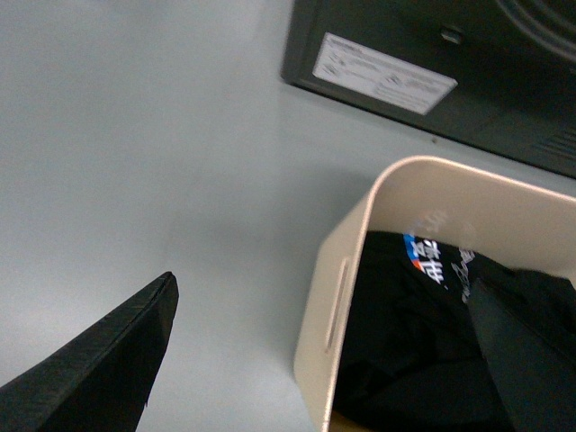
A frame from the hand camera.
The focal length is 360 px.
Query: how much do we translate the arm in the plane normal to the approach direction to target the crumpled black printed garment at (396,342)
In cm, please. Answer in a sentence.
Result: Lining up the fingers on the crumpled black printed garment at (396,342) means moving them 11.5 cm to the right and 26.0 cm down.
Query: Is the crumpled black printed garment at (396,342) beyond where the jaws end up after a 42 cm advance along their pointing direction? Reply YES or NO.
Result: NO.
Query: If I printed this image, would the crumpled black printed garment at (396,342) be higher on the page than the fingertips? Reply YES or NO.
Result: NO.
